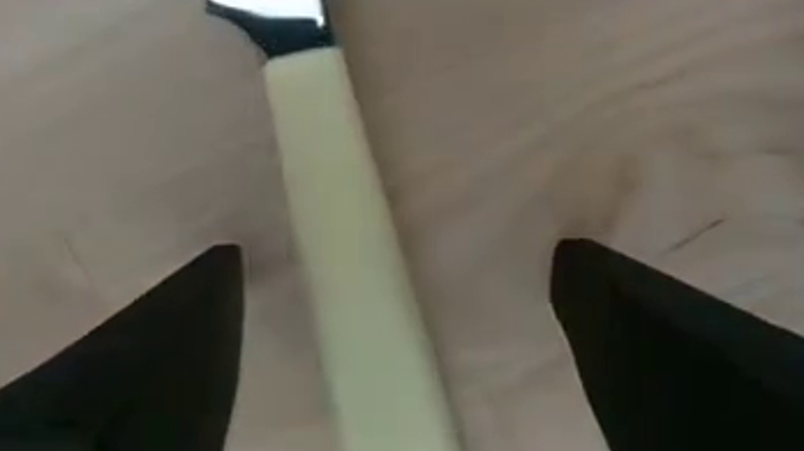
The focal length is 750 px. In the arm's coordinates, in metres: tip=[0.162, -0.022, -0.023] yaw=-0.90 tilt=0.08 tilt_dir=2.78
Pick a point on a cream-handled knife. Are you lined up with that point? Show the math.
Cream-handled knife: at (329, 220)
Spot straight below the gripper: (398, 265)
Error right in the image ~ -0.010 m
Error up in the image ~ 0.009 m
Image right, in the arm's axes = (cos(yaw), sin(yaw)) = (cos(-0.90), sin(-0.90)) = (0.622, -0.783)
Image up, in the arm's axes = (-sin(yaw), cos(yaw)) = (0.783, 0.622)
Move = error right * image right + error up * image up = -0.010 * (0.622, -0.783) + 0.009 * (0.783, 0.622) = (0.001, 0.013) m
Target = tip + move = (0.162, -0.022) + (0.001, 0.013) = (0.163, -0.009) m
Distance to move = sqrt(0.001**2 + 0.013**2) = 0.013 m
Lined up (within 0.02 m)? 0.013 < 0.02, so yes
